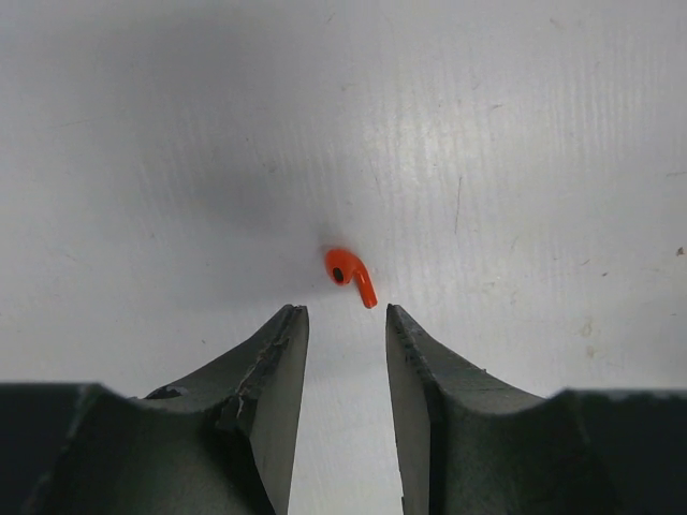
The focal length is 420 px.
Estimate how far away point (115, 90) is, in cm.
15.4
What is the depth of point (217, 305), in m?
0.184
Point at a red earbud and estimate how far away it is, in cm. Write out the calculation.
Location: (351, 275)
Endpoints: (328, 251), (377, 300)
Apparent size = √((377 − 328)² + (300 − 251)²) = 69 px
Actual size ≈ 3.1 cm
Distance from the camera = focal length × actual size ÷ apparent size = 420 × 3.1 ÷ 69 = 18.9 cm
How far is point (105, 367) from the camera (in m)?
0.190
